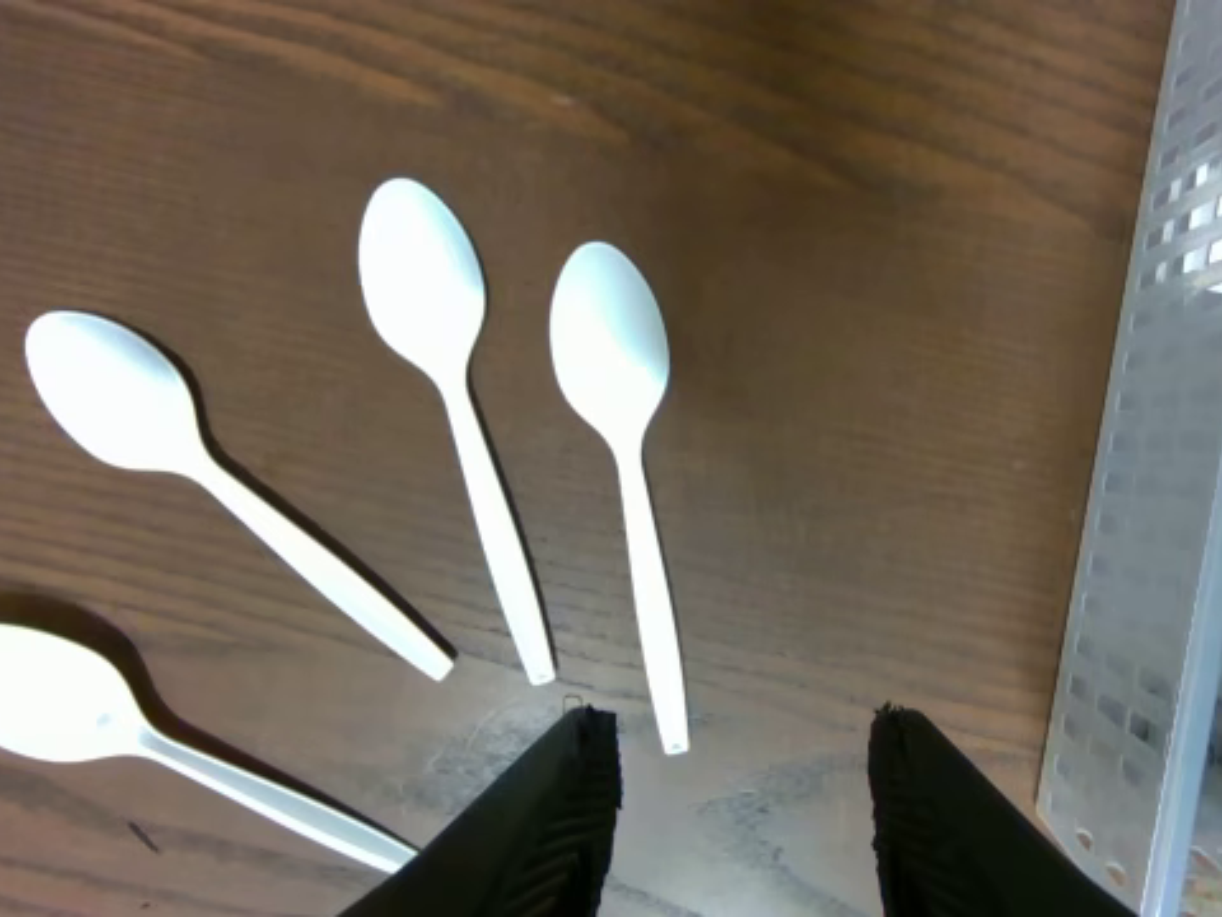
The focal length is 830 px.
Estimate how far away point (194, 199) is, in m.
0.264
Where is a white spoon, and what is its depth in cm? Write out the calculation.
Location: (418, 263)
Opposite edges: (396, 178), (509, 630)
Apparent size = sqrt((509 - 396)**2 + (630 - 178)**2) = 466 px
Physical size ~ 15.2 cm
Distance from the camera = focal length * physical size / apparent size = 830 * 15.2 / 466 = 27.1 cm
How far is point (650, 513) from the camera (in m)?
0.275
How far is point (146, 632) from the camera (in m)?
0.262
